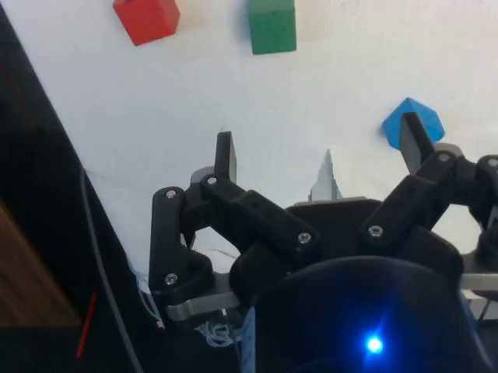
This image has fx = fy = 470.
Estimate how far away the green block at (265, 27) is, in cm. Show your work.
Real span ≈ 4.8 cm
Endpoints: (249, 27), (295, 27)
Span in pixels = 295 - 249 = 46 px
Depth = focal length * real span / span in pixels = 470 * 4.8 / 46 = 49.0 cm
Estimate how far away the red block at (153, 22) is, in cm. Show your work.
Real span ≈ 6.0 cm
Endpoints: (121, 22), (178, 22)
Span in pixels = 178 - 121 = 57 px
Depth = focal length * real span / span in pixels = 470 * 6.0 / 57 = 49.5 cm
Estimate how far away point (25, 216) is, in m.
1.78
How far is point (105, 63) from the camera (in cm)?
59.3
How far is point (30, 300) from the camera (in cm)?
145.8
